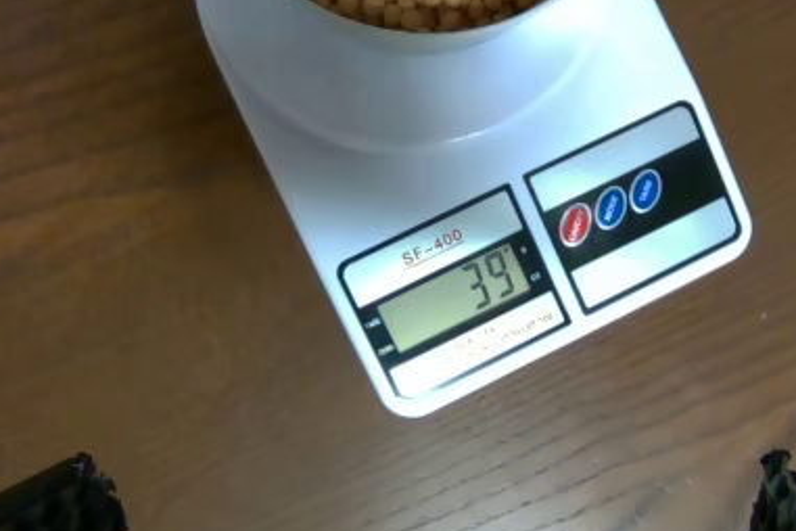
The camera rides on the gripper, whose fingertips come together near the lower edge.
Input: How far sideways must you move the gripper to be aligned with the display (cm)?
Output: right 1.4 cm
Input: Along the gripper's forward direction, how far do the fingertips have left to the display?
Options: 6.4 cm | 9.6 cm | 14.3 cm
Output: 14.3 cm
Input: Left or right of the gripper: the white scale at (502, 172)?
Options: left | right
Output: right
